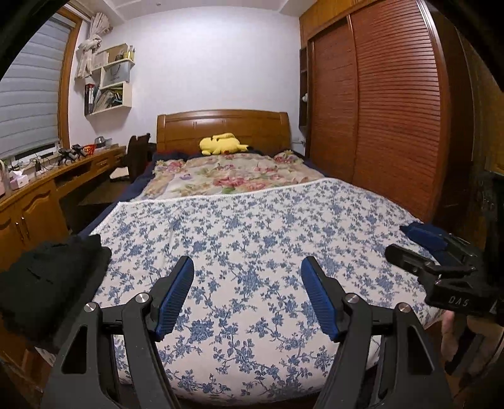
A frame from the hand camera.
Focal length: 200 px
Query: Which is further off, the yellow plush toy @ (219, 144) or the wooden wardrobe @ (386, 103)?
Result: The yellow plush toy.
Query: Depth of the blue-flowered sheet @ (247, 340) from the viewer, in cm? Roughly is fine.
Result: Around 30 cm.
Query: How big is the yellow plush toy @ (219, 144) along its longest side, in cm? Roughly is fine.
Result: Around 39 cm.
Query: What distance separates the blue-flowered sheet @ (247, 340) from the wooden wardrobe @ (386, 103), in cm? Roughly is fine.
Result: Around 129 cm.
